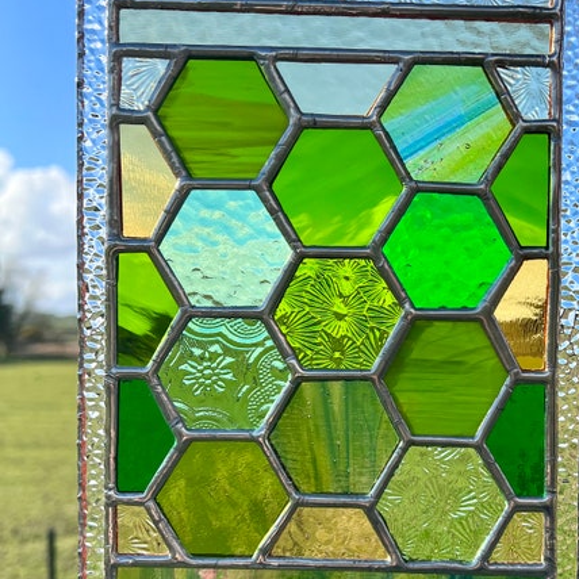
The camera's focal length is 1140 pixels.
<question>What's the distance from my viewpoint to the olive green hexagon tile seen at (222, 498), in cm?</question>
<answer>44.9 centimetres</answer>
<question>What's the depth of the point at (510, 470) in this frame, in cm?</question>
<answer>44.9 centimetres</answer>
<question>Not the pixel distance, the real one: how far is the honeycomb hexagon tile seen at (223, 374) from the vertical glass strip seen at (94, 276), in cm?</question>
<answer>6.3 centimetres</answer>
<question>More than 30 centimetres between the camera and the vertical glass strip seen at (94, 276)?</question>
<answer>Yes</answer>
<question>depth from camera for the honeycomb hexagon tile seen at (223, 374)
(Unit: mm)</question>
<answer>445 millimetres</answer>
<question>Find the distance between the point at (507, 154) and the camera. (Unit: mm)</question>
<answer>441 millimetres</answer>
